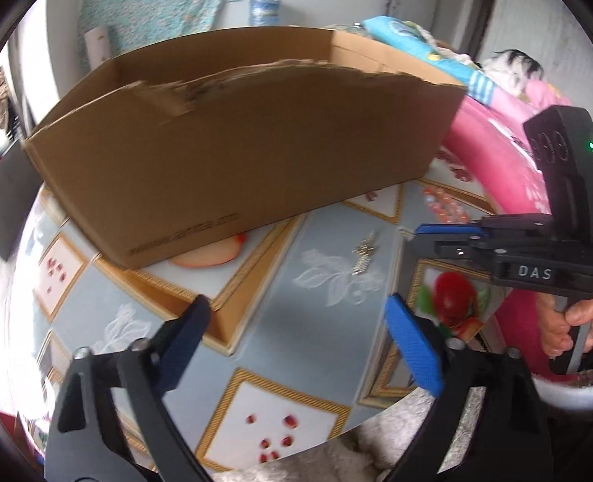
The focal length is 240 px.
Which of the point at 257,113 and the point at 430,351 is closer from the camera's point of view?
the point at 430,351

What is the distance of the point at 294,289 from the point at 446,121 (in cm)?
18.8

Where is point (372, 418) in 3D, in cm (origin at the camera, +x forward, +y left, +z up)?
(9.8, -4.2, -10.0)

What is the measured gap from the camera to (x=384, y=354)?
121 mm

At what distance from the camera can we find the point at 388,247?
165 millimetres

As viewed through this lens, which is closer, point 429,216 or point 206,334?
point 206,334

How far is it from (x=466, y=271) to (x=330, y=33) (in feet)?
1.097

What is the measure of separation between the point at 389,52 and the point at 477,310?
0.873ft

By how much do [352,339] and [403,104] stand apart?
0.487 feet

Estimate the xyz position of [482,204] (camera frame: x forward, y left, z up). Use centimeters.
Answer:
(20.4, -21.3, 4.0)

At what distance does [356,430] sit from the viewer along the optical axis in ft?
0.311

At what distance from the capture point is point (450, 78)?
13.7 cm

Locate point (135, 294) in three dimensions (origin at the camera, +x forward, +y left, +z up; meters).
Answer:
(0.125, 0.105, -0.036)

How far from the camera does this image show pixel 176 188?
0.336ft

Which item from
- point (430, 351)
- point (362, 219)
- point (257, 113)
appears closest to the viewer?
point (430, 351)

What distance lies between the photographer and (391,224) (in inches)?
6.99

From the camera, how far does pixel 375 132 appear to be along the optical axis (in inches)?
5.23

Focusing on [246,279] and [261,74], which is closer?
[261,74]

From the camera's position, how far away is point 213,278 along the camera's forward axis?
0.139 metres

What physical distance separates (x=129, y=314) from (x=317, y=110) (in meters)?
0.162

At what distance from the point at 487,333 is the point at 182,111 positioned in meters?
0.237

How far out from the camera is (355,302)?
13.9cm

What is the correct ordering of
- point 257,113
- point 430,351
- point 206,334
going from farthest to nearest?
point 206,334
point 257,113
point 430,351
